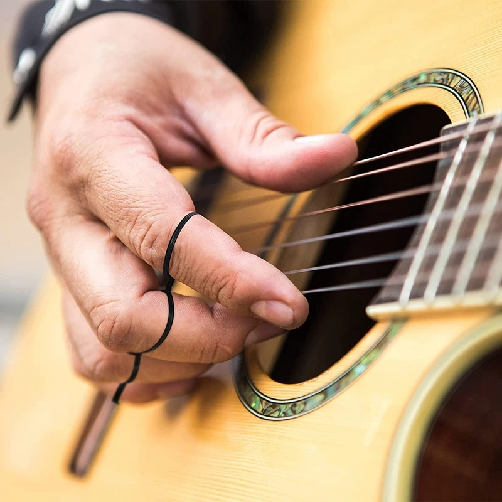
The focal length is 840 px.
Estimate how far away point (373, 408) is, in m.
0.22
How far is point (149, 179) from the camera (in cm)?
24.6
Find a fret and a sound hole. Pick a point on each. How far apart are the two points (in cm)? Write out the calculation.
Fret: pixel (435, 218), depth ~ 21.7 cm
Sound hole: pixel (349, 306), depth ~ 29.2 cm
Offset in the image plane ~ 3.1 cm
Depth offset = 29.2 - 21.7 = 7.5 cm
Distance = sqrt(offset in the image plane**2 + depth offset**2) = sqrt(3.1**2 + 7.5**2) = 8.1 cm
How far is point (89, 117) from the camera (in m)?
0.27
